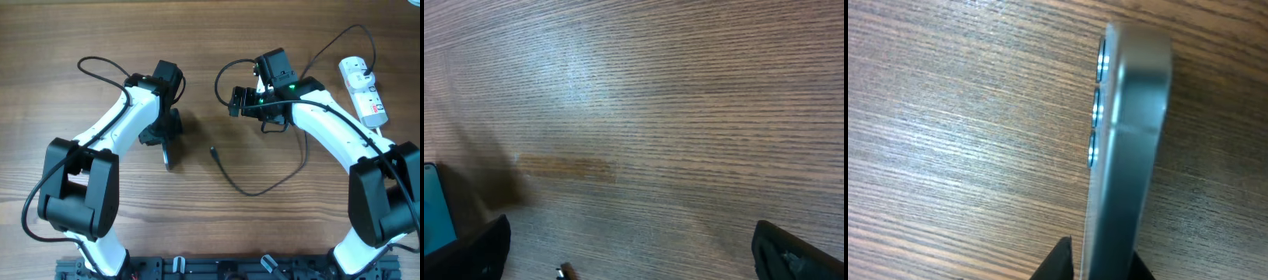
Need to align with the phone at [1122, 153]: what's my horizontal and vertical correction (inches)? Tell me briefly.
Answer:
The offset is 0.2 inches right and 1.9 inches up.
